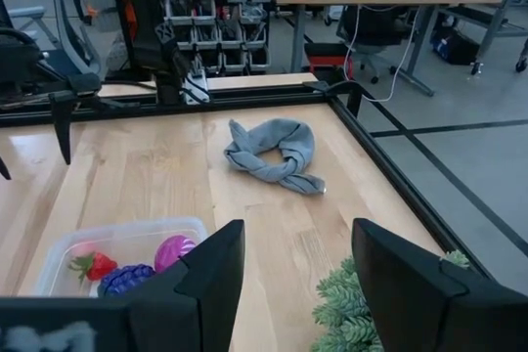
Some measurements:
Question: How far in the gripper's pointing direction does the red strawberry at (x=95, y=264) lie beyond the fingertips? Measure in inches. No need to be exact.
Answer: That'd be 8 in.

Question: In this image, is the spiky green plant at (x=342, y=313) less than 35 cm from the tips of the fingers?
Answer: Yes.

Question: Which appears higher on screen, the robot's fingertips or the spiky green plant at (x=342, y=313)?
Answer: In the photo, the robot's fingertips appear higher than the spiky green plant at (x=342, y=313).

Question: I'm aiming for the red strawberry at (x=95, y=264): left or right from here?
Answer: Left for the red strawberry at (x=95, y=264).

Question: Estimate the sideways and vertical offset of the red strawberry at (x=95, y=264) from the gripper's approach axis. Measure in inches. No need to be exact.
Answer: Move 8 in to the left and 7 in down.

